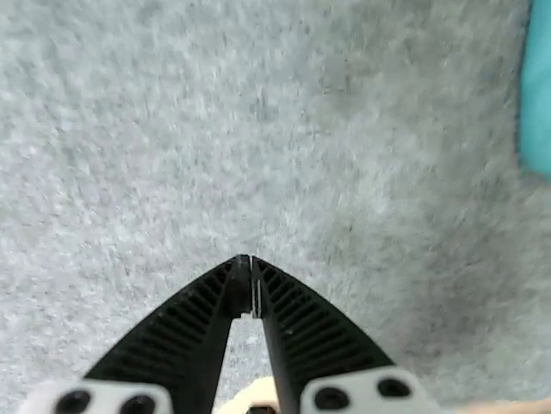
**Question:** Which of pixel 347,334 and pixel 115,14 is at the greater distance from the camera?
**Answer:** The farther one is pixel 115,14.

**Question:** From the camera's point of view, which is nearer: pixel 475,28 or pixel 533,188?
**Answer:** Pixel 475,28 is closer.

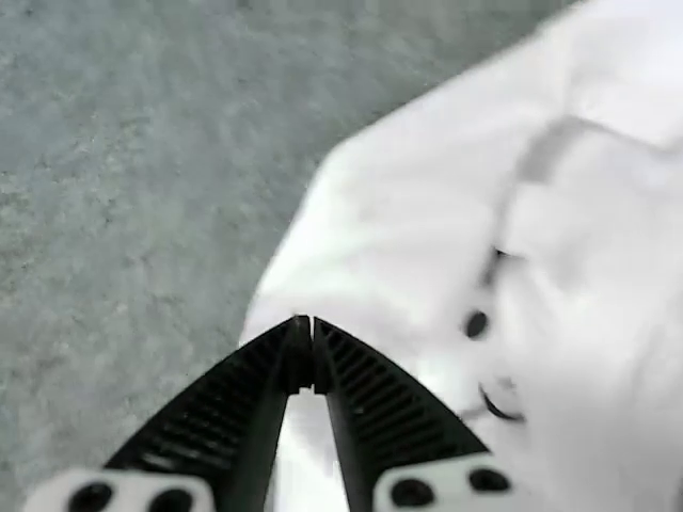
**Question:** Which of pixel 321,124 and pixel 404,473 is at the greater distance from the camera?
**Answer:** The farther one is pixel 321,124.

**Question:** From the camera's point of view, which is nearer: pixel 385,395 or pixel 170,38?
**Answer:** Pixel 385,395 is closer.

